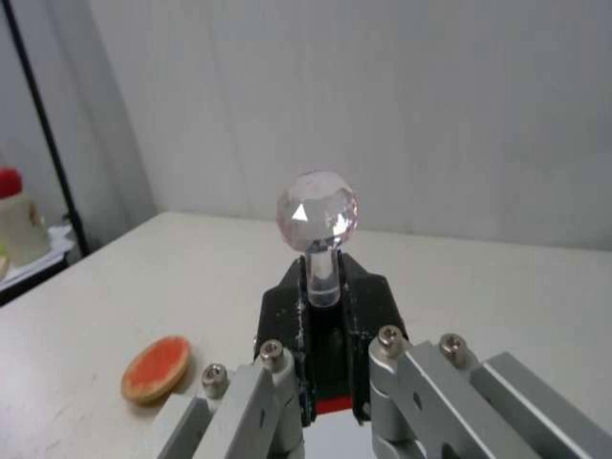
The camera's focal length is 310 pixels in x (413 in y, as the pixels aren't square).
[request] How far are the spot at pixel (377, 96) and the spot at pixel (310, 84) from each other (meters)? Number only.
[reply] 0.094
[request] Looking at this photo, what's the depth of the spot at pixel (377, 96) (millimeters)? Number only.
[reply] 377
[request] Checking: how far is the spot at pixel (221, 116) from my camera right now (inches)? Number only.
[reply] 21.3
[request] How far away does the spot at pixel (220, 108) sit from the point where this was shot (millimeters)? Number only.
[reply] 534
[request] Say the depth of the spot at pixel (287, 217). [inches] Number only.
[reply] 4.1
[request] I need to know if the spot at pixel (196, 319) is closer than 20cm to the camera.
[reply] No.
